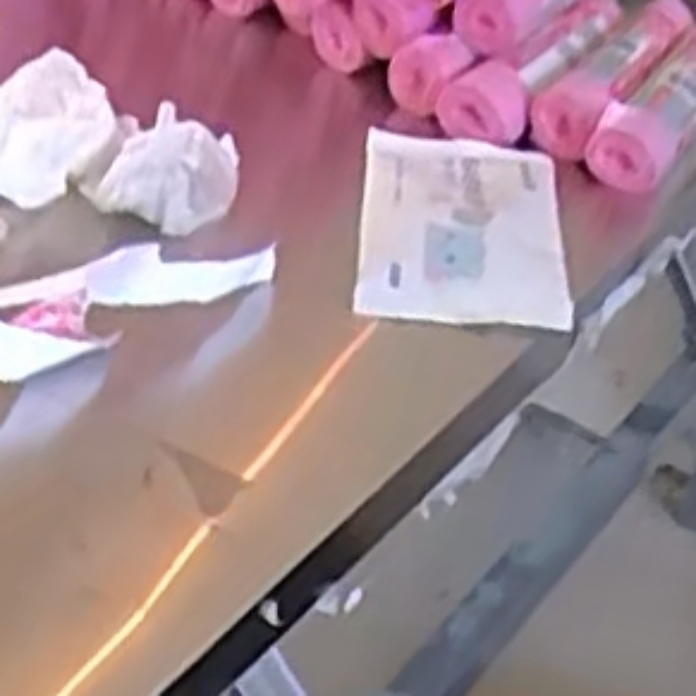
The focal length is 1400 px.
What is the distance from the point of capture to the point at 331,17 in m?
0.621

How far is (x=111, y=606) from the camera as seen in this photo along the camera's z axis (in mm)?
365

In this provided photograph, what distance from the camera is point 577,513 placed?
772 millimetres

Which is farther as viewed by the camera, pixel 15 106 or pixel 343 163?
pixel 343 163

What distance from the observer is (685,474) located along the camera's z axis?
1184mm

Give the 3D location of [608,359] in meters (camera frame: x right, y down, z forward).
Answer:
(0.227, 0.010, 1.213)

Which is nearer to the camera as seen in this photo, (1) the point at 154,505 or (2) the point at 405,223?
(1) the point at 154,505

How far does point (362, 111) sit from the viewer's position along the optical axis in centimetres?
64.8

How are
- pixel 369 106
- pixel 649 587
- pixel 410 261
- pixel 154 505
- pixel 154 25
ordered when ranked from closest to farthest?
pixel 154 505
pixel 410 261
pixel 369 106
pixel 154 25
pixel 649 587

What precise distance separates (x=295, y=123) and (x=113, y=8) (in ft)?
0.399

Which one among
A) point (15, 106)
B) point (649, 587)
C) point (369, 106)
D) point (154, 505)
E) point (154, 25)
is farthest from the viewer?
point (649, 587)

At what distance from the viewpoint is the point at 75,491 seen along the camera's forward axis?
1.328 ft

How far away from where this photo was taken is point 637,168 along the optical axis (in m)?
0.570

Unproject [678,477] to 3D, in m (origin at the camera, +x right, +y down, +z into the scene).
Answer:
(0.284, 0.110, 1.185)

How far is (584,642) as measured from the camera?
1.021 meters

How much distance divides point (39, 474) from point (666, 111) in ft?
1.014

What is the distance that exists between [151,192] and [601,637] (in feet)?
2.122

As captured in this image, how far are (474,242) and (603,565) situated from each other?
2.099 ft

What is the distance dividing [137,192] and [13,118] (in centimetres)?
7.7

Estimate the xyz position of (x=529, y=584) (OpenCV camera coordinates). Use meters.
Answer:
(0.096, 0.125, 0.727)

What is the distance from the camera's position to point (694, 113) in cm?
59.2

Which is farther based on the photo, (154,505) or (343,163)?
(343,163)

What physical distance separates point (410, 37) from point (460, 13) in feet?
0.087
